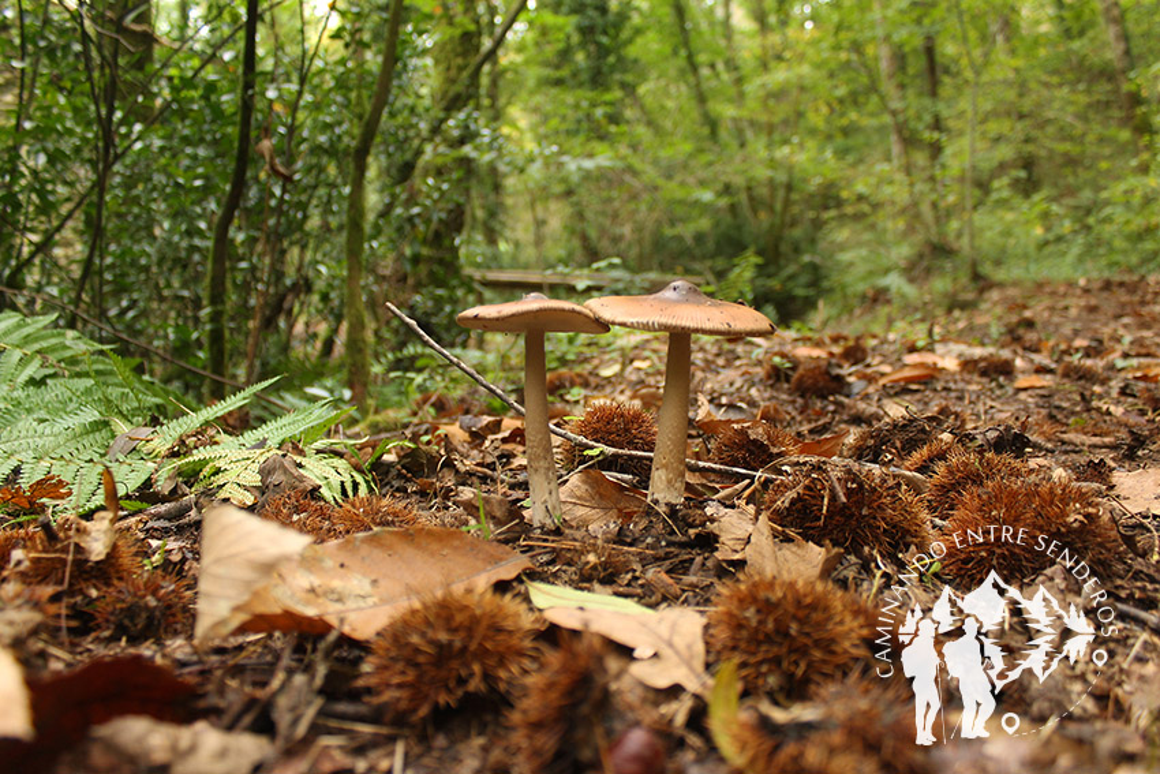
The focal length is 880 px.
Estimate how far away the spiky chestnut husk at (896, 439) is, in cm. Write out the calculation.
Edges: (854, 458), (954, 413)
Physical size ≈ 6.5 cm
Size in the image = sqrt((954 - 854)^2 + (458 - 413)^2) = 110 px
Depth = focal length * physical size / size in the image = 880 * 6.5 / 110 = 52.0 cm
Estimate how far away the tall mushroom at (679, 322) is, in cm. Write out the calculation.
Edges: (609, 295), (680, 501)
Physical size ≈ 10.4 cm
Size in the image = sqrt((680 - 609)^2 + (501 - 295)^2) = 218 px
Depth = focal length * physical size / size in the image = 880 * 10.4 / 218 = 42.0 cm
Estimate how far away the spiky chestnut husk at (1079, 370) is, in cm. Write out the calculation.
Edges: (1058, 369), (1106, 376)
Physical size ≈ 4.3 cm
Size in the image = sqrt((1106 - 1058)^2 + (376 - 369)^2) = 49 px
Depth = focal length * physical size / size in the image = 880 * 4.3 / 49 = 77.2 cm
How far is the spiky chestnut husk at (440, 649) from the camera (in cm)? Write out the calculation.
Edges: (358, 682), (541, 622)
Physical size ≈ 6.6 cm
Size in the image = sqrt((541 - 358)^2 + (682 - 622)^2) = 193 px
Depth = focal length * physical size / size in the image = 880 * 6.6 / 193 = 30.1 cm
